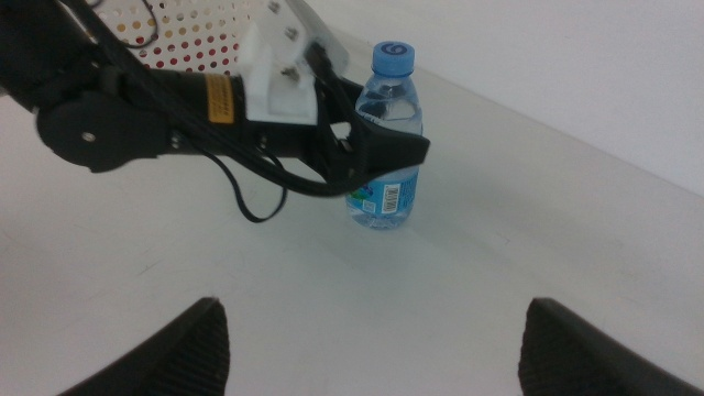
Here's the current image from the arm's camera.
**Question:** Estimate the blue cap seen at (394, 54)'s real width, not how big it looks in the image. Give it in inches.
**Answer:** around 1.1 inches

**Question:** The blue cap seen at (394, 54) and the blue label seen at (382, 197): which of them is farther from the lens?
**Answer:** the blue label

